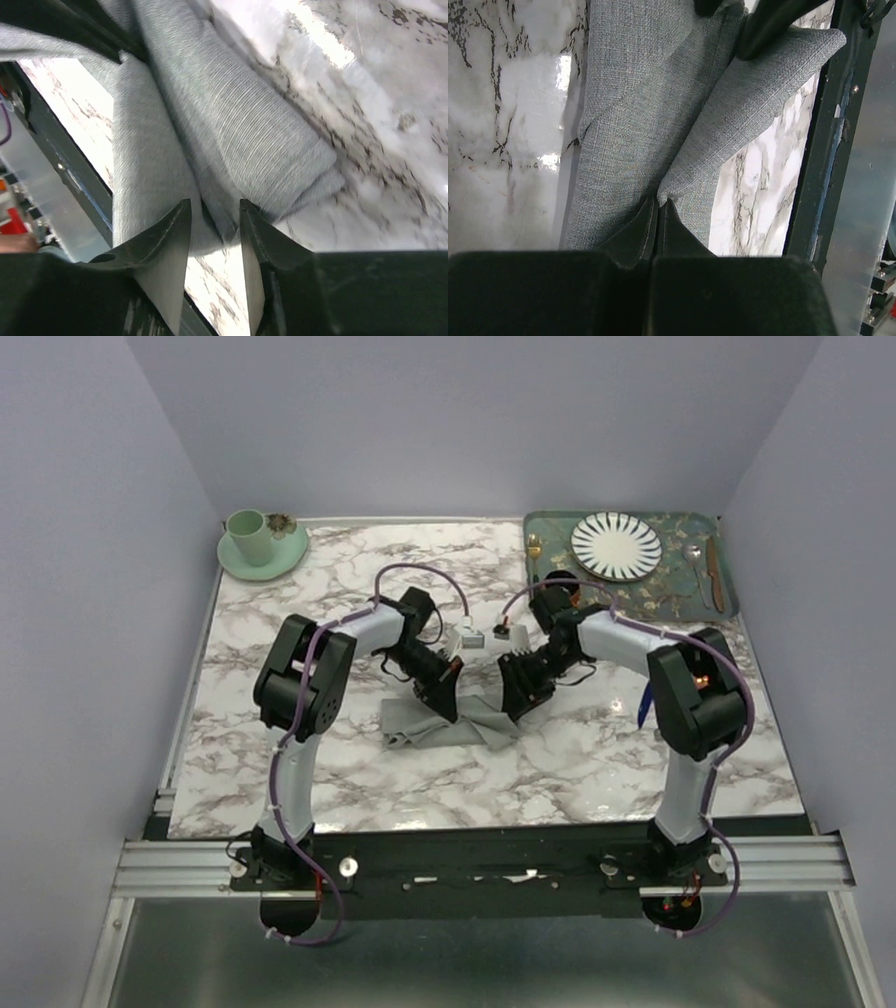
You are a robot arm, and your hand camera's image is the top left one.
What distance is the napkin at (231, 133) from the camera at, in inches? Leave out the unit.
4.7
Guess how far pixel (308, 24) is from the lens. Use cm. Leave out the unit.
10.0
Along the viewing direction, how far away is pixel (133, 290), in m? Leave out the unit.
0.061
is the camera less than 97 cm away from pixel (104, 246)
Yep
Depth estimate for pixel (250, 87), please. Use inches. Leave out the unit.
4.5
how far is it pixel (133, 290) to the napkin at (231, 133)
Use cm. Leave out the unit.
7.7
